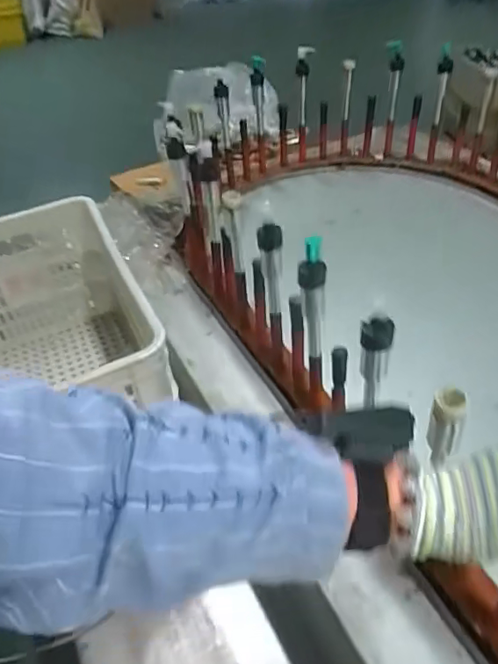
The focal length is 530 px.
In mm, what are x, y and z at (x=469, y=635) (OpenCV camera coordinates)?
(206, 284, 488)

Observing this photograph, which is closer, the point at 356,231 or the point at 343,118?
the point at 356,231

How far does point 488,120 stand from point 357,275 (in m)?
0.424

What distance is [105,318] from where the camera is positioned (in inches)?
46.73

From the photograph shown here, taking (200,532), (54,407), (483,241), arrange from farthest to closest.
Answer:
(483,241), (200,532), (54,407)

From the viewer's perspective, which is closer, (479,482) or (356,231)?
(479,482)

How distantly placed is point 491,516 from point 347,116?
1.151 m

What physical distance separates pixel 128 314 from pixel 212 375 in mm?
410

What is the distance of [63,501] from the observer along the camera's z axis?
0.269 m

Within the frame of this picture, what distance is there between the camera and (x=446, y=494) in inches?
13.74

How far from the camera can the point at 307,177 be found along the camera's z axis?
122.9cm

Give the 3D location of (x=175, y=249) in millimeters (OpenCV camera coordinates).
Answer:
(-147, -165, 1051)

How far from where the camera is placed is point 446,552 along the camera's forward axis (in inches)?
13.37

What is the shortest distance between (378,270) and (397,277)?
0.145 feet

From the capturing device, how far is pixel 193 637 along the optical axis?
69.2 centimetres

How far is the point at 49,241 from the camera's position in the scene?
3.659 feet

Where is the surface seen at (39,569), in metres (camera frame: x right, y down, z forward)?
(-0.104, 0.118, 0.260)

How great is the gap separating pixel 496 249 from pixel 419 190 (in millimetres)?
208

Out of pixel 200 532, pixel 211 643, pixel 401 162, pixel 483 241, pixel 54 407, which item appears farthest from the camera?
pixel 401 162

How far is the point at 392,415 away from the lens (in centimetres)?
36.9

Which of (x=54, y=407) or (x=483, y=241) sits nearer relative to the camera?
(x=54, y=407)

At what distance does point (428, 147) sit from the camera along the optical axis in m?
1.206

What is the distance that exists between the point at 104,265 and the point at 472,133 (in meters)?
0.845
